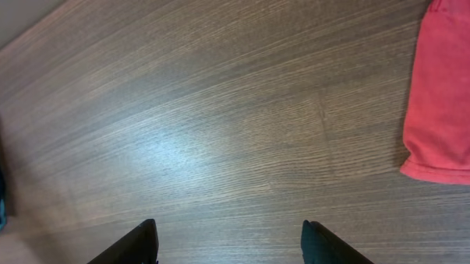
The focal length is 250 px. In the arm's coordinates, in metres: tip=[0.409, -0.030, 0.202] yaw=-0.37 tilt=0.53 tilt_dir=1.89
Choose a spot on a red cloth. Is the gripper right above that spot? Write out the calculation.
Red cloth: at (446, 117)
Spot straight below the gripper: (299, 164)
Error right in the image ≈ 0.136 m
Error up in the image ≈ 0.052 m
Image right, in the arm's axes = (cos(yaw), sin(yaw)) = (cos(-0.37), sin(-0.37)) = (0.932, -0.362)
Image up, in the arm's axes = (-sin(yaw), cos(yaw)) = (0.362, 0.932)
Move = error right × image right + error up × image up = 0.136 × (0.932, -0.362) + 0.052 × (0.362, 0.932) = (0.146, -0.001) m
New position = tip + move = (0.409, -0.030) + (0.146, -0.001) = (0.555, -0.031) m
Length of the move = √(0.146² + (-0.001)²) = 0.146 m
Lined up (within 0.02 m)? 0.146 ≥ 0.02, so no
